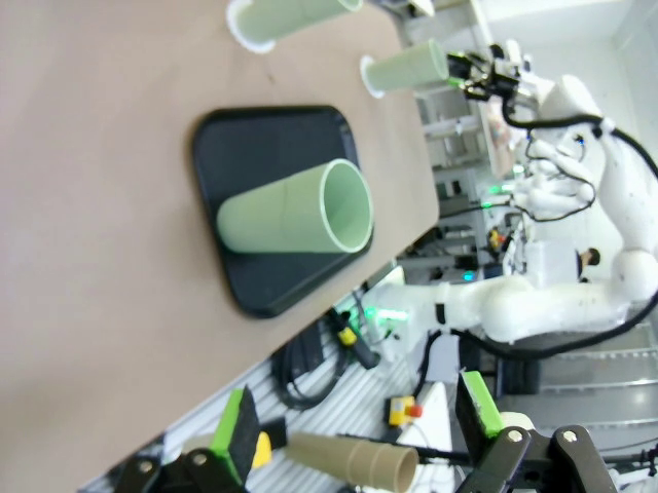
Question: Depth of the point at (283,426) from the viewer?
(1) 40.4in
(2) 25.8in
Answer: 2

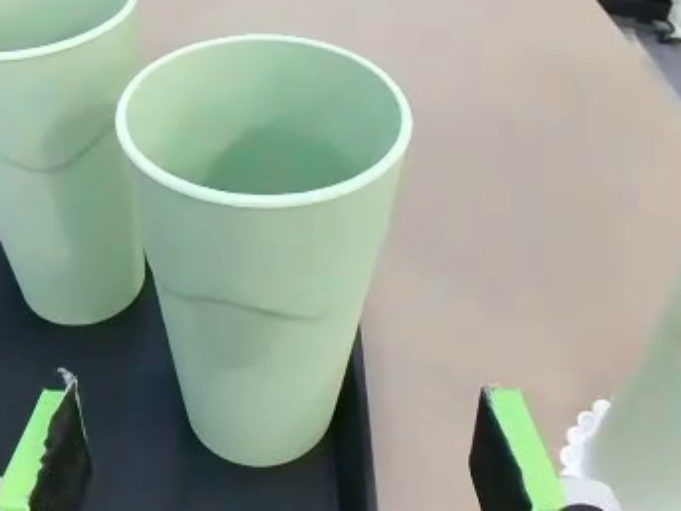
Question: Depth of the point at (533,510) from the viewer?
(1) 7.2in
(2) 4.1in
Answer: 2

